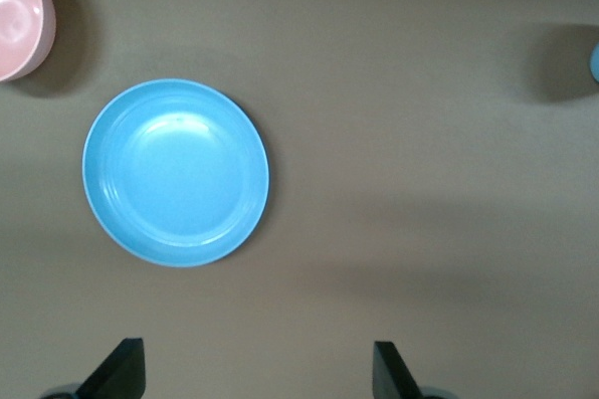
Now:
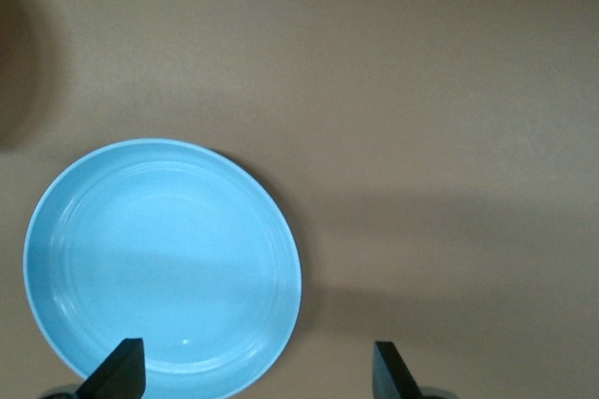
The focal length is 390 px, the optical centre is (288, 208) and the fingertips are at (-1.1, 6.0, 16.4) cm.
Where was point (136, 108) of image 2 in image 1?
[153, 61]
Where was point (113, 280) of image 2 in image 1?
[141, 184]
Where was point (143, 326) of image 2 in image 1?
[162, 214]
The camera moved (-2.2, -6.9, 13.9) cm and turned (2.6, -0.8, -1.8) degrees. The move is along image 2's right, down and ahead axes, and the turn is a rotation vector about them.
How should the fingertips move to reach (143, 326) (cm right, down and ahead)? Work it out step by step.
Match in image 1: (162, 214)
Lens distortion: small
Corrected for the turn = (162, 214) rotated by (-2.6, 0.8, 1.8) degrees = (167, 228)
Parallax in y = 228 - 326 = -98 px
Pixels from centre = 228 - 208 = 20 px
Depth = (focal length * move down - pixels from centre * move ahead) / parallax = (390 * (-6.9) - 20 * 13.9) / (-98) = (-2691 - 278) / (-98) = -2969 / (-98) = 30.3 cm
Right of the camera = (x - centre x) * depth / focal length = (143 - 288) * 30.3 / 390 = -11.3 cm
Down from the camera = (y - centre y) * depth / focal length = (326 - 208) * 30.3 / 390 = 9.2 cm
From the fingertips = (right, down, depth) - fingertips = (-11.3, 9.2, 30.3) - (-1.1, 6.0, 16.4) = (-10.2, 3.2, 13.9) cm
Between the fingers? no
